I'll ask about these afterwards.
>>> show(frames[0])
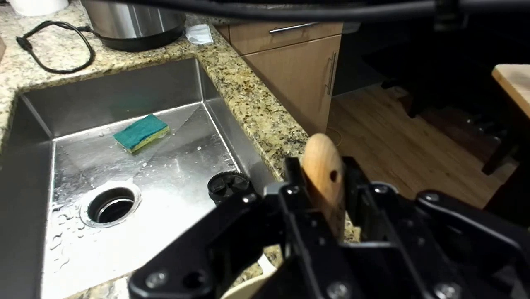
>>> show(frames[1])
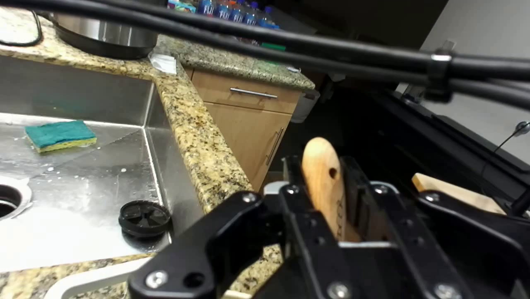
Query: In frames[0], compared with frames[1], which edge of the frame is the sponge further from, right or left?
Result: Left.
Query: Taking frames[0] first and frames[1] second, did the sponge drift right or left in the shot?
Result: Left.
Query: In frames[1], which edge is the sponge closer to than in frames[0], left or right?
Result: Left.
